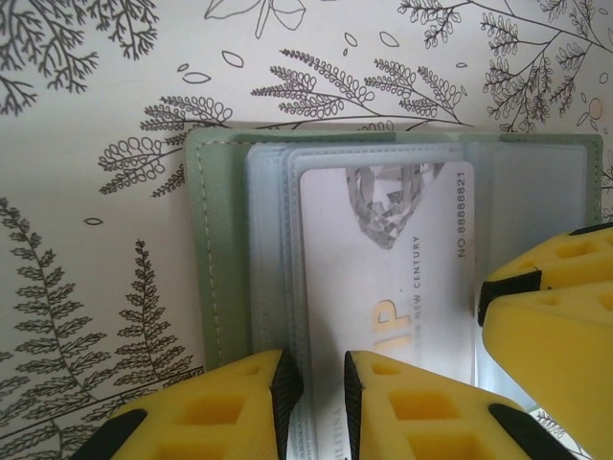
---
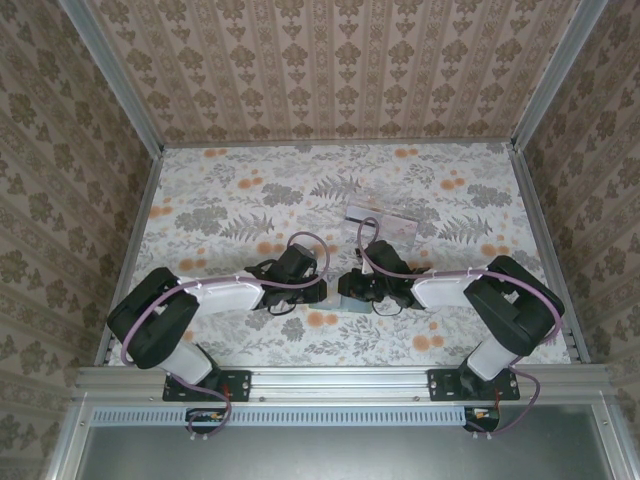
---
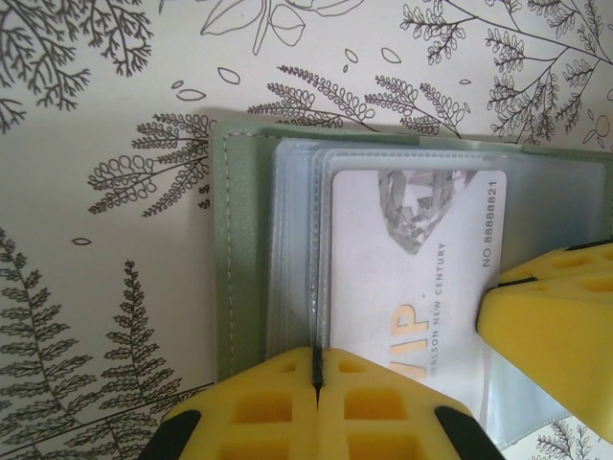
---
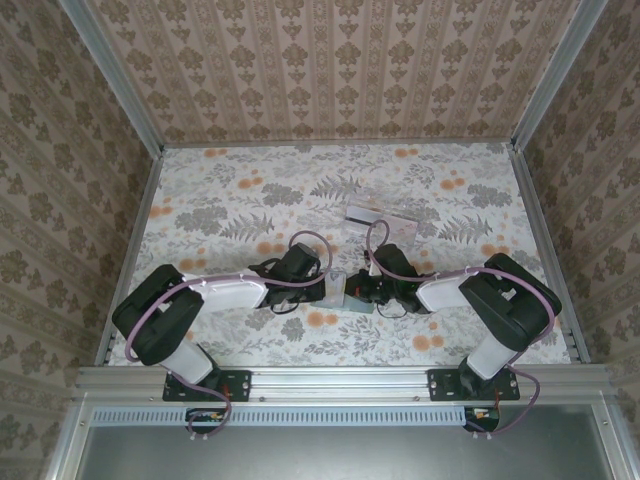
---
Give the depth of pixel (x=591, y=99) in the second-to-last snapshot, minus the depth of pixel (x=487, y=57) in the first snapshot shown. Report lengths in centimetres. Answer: 2.1 centimeters
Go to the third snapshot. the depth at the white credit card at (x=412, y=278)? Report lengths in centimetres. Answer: 10.0 centimeters
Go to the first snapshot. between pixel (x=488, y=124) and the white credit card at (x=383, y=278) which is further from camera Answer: Pixel (x=488, y=124)
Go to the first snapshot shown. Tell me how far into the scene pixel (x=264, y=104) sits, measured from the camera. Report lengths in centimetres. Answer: 9.3 centimeters
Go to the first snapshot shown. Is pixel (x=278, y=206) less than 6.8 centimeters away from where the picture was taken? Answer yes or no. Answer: No
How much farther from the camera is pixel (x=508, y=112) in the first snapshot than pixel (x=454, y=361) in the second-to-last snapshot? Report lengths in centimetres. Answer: 2.1 centimeters
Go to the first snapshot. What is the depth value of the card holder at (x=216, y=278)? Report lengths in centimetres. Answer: 9.0 centimeters
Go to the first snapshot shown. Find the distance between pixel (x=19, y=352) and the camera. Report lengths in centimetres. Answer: 7.5 centimeters
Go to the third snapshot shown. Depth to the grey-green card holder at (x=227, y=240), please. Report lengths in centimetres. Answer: 8.8 centimeters
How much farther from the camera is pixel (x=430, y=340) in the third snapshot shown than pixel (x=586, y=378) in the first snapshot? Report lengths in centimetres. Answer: 3.1 centimeters
